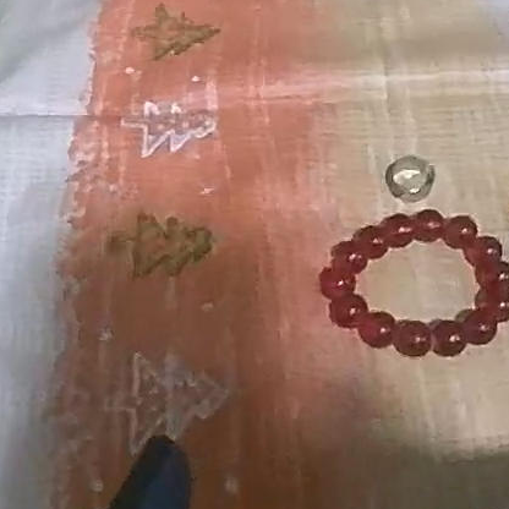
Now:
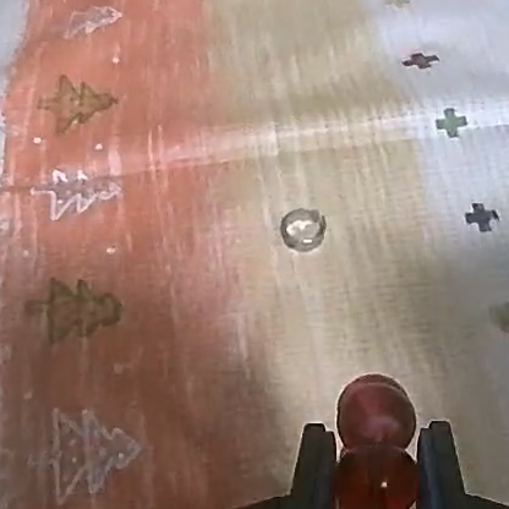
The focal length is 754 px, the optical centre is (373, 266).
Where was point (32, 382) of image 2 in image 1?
[112, 318]
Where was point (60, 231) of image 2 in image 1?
[150, 167]
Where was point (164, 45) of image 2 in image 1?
out of view
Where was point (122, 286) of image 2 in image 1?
[216, 222]
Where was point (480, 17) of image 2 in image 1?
out of view
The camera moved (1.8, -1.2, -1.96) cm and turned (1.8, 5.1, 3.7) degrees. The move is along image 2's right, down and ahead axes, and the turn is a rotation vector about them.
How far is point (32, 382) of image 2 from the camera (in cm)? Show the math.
Same point in image 1: (112, 318)
Lens distortion: too large to triangulate
Depth: about 28.0 cm
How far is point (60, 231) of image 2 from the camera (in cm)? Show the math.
Same point in image 1: (150, 167)
Lens distortion: too large to triangulate
Depth: about 32.7 cm
